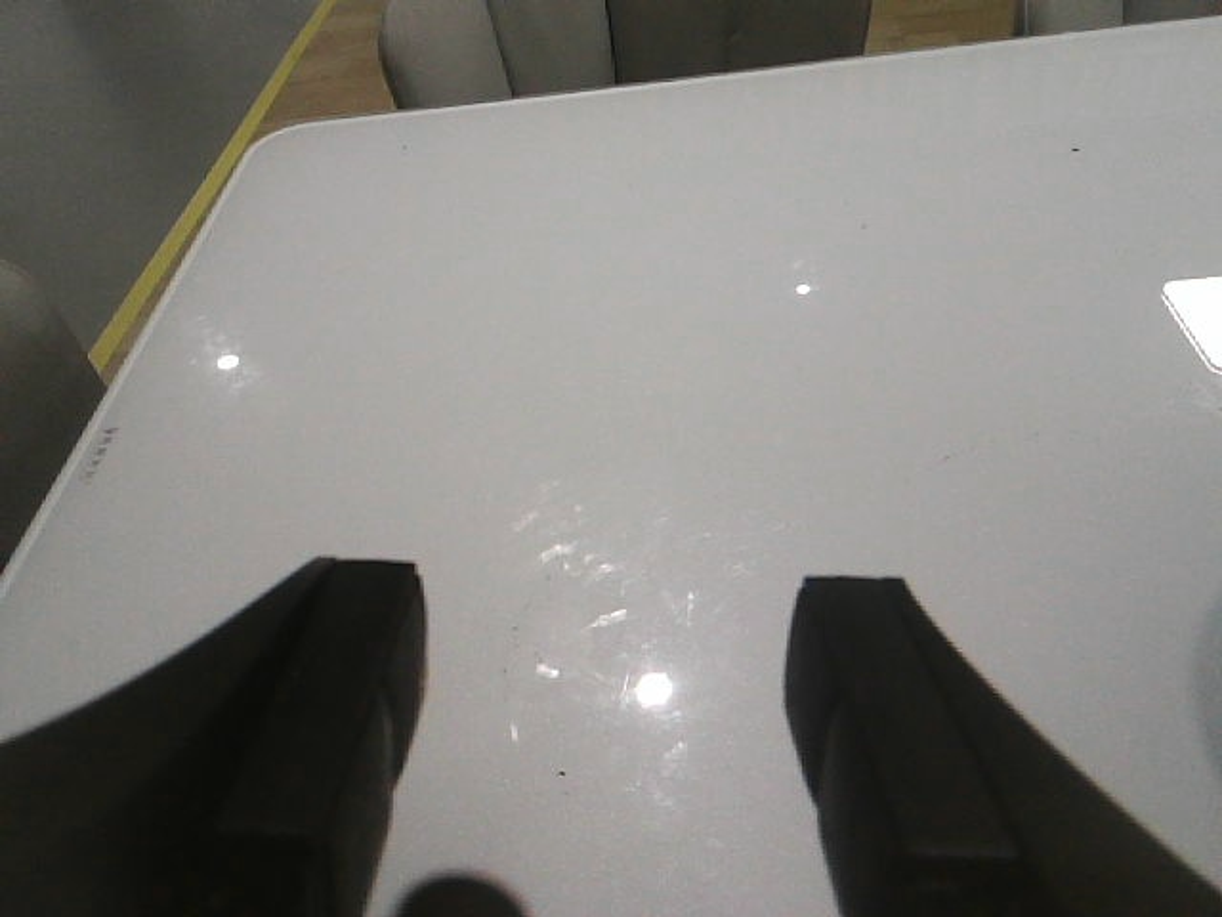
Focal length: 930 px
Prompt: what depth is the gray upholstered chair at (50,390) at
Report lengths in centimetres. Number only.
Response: 69.3

